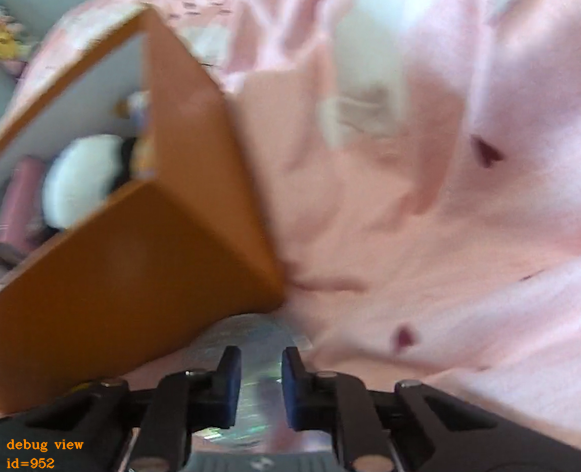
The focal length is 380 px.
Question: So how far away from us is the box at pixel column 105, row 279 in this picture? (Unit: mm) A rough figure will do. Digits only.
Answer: 145

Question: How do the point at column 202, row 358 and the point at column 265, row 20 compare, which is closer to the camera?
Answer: point at column 202, row 358

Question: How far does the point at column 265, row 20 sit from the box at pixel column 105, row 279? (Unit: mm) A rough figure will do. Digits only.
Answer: 298

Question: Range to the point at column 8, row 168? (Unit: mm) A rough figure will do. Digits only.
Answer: 299

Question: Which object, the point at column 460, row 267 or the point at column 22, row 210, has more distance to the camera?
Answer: point at column 22, row 210

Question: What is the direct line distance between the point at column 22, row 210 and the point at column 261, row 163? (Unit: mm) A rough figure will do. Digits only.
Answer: 213

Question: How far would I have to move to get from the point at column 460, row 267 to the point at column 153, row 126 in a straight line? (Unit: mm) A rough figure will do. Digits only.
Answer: 133

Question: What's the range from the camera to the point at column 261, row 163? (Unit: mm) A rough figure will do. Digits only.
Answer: 246

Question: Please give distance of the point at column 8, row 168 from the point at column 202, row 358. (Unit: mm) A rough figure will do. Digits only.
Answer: 287

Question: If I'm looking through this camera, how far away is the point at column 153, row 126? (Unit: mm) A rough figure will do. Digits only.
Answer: 138

